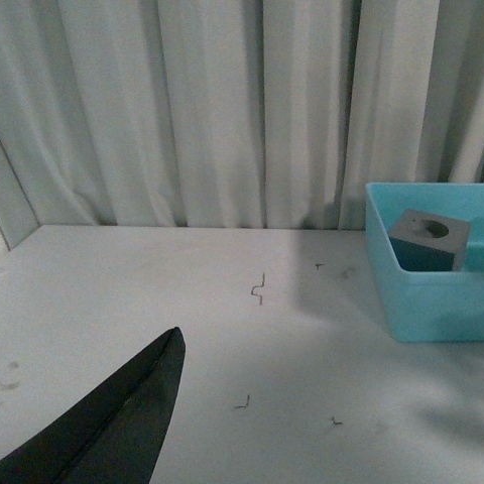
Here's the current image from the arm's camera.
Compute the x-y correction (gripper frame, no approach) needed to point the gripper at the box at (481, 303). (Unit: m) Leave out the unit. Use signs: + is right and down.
(0.180, 0.193)
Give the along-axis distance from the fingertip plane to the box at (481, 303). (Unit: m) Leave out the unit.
0.260
